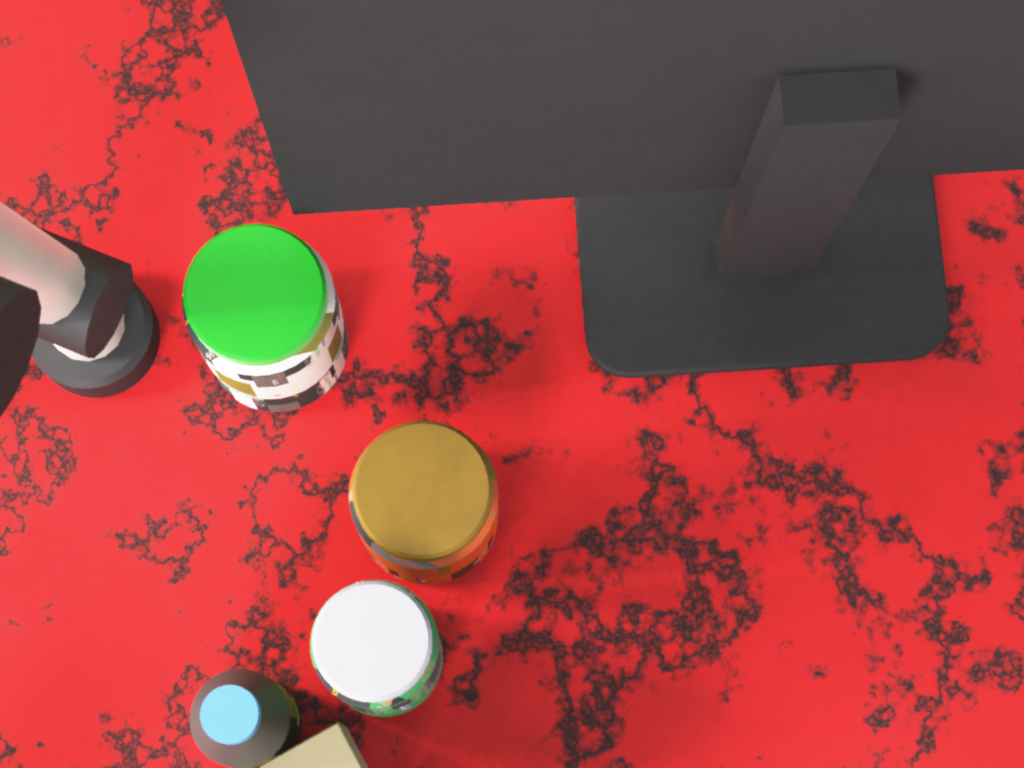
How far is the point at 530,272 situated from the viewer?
1.174 m

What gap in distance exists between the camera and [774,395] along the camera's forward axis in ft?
3.800

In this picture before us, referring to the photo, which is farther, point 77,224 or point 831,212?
point 77,224

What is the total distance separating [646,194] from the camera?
46.24 inches

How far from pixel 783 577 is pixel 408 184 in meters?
0.325

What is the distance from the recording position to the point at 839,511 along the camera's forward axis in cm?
114.4

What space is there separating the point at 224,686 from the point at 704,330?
36.1cm

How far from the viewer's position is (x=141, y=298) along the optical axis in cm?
113.3

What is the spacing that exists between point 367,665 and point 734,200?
326 millimetres

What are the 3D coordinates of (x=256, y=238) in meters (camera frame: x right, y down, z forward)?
(-0.139, -0.079, 1.046)

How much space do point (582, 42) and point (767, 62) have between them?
0.312 ft

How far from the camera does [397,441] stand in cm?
105.0

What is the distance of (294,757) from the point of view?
1.046 metres

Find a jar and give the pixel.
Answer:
(377,648)

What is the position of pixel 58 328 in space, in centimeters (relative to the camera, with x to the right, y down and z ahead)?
(-24.2, -3.0, 103.0)

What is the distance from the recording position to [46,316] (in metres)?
1.009

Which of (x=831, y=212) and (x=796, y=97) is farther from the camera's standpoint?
(x=831, y=212)

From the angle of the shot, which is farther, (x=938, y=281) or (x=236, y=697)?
(x=938, y=281)
